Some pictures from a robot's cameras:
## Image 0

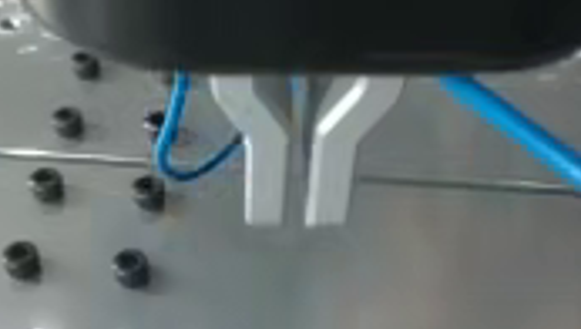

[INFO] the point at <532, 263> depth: 287 millimeters
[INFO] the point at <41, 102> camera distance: 329 millimeters
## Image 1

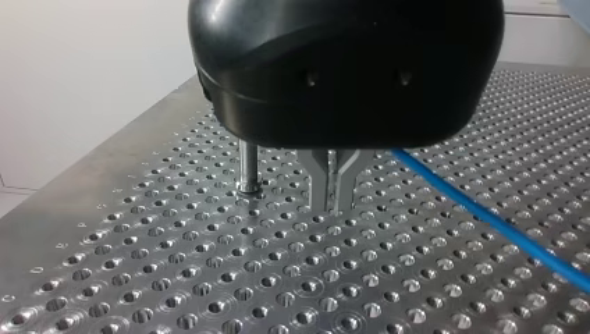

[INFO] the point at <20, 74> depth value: 1284 millimeters
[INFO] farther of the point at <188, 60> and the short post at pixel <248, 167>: the point at <188, 60>
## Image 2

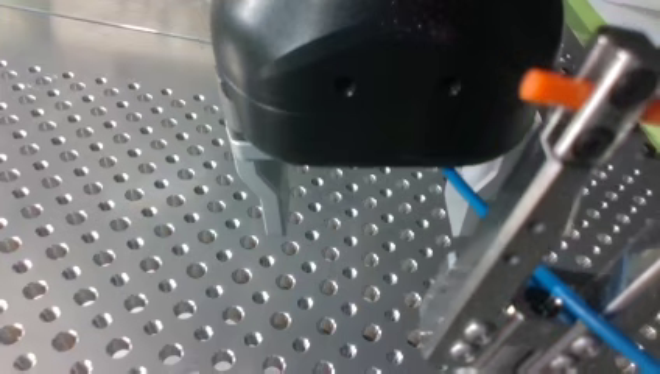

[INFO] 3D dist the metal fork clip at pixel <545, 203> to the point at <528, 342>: 35 millimeters
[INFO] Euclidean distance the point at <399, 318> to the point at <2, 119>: 236 millimeters
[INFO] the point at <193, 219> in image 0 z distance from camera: 293 millimeters
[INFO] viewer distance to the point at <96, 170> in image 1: 303 millimeters
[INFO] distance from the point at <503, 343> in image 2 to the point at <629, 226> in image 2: 253 millimeters
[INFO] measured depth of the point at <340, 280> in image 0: 279 millimeters
